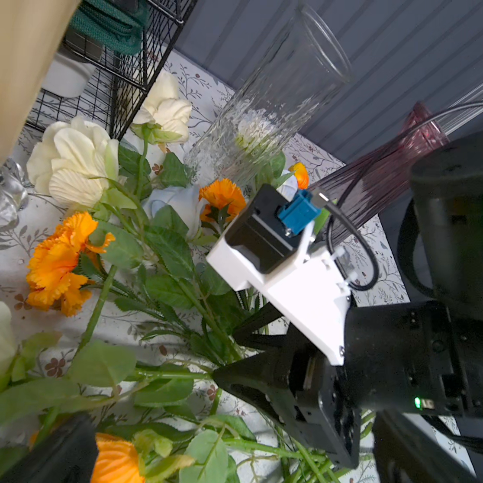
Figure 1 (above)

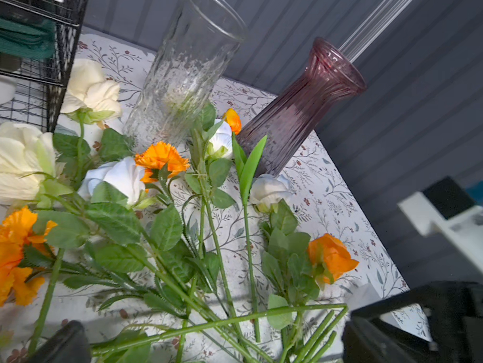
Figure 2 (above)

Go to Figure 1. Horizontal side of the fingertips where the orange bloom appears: left
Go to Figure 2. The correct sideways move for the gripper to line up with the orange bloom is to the right.
